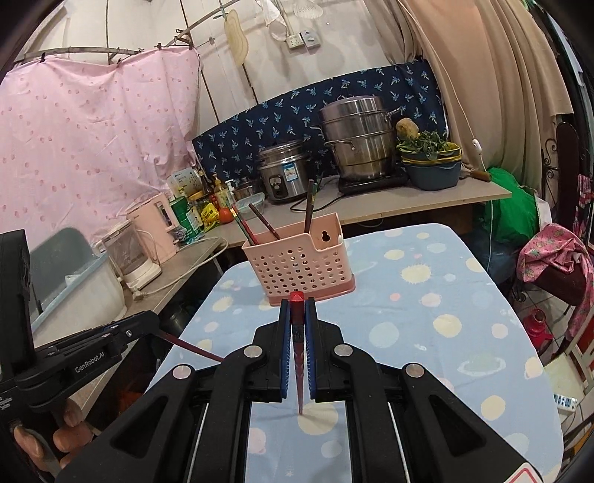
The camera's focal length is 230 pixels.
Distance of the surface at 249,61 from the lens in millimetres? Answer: 1017 millimeters
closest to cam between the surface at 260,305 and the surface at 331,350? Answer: The surface at 331,350
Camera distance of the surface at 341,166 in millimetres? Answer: 854 millimeters
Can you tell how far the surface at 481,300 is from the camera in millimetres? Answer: 290 millimeters
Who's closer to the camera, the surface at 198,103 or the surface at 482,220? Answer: The surface at 482,220
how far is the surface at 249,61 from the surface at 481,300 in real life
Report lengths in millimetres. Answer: 1537 millimeters
